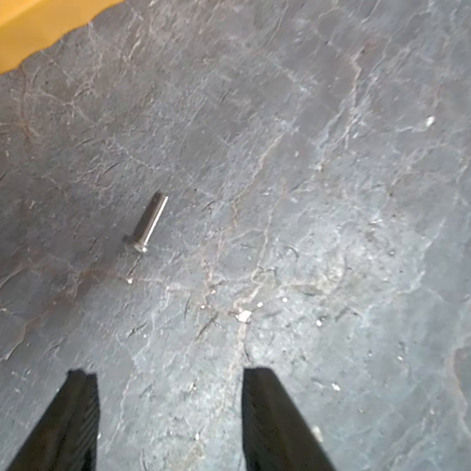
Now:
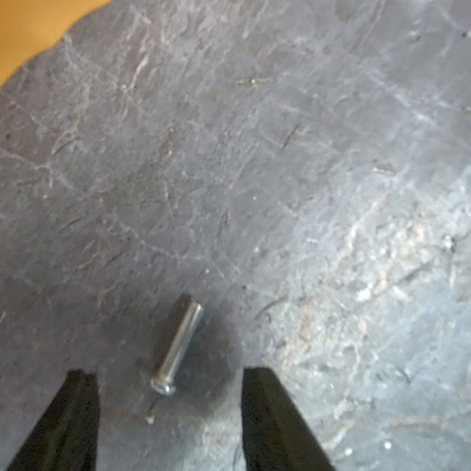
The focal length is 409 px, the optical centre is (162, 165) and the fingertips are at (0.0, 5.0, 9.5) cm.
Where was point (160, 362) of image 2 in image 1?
[138, 239]
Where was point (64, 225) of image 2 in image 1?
[79, 143]
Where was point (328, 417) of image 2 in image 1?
[247, 279]
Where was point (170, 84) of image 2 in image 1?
[153, 58]
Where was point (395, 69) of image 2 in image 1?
[287, 59]
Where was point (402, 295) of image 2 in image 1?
[293, 198]
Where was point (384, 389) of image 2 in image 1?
[282, 261]
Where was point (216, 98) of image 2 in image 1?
[181, 68]
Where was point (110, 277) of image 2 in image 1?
[108, 179]
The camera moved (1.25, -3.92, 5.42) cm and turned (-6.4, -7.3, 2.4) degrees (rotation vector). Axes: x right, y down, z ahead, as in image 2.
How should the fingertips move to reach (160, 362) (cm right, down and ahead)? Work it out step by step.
Same point in image 1: (138, 239)
Lens distortion: small
Without the rotation = (138, 239) rotated by (6.4, 7.3, -2.4) degrees = (192, 192)
Disparity in y = 192 − 362 = -170 px
Pixels from centre = 192 − 165 = 27 px
Depth = (focal length × move down − pixels from centre × move ahead) / disparity = (409 × (-3.92) − 27 × 5.42) / (-170) = (-1603.28 − 146.34) / (-170) = -1749.62 / (-170) = 10.3 cm
Right of the camera ≈ -0.1 cm
Down from the camera ≈ 4.7 cm
Offset = (right, down, depth) − fingertips = (-0.1, 4.7, 10.3) − (0.0, 5.0, 9.5) = (-0.1, -0.3, 0.8) cm
Between the fingers? maybe
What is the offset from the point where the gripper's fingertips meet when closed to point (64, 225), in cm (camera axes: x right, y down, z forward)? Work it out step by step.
Same point in image 1: (79, 143)
Lens distortion: small
Without the rotation = (79, 143) rotated by (6.4, 7.3, -2.4) degrees = (130, 100)
Disparity in y = 100 − 225 = -125 px
Pixels from centre = 100 − 165 = -65 px
Depth = (focal length × move down − pixels from centre × move ahead) / disparity = (409 × (-3.92) − (-65) × 5.42) / (-125) = (-1603.28 − (-352.3)) / (-125) = -1250.98 / (-125) = 10.0 cm
Right of the camera = (x − centre x) × depth / focal length = (64 − 162) × 10.0 / 409 = -2.4 cm
Down from the camera = (y − centre y) × depth / focal length = (225 − 165) × 10.0 / 409 = 1.5 cm
Offset = (right, down, depth) − fingertips = (-2.4, 1.5, 10.0) − (0.0, 5.0, 9.5) = (-2.4, -3.5, 0.5) cm
Between the fingers? no
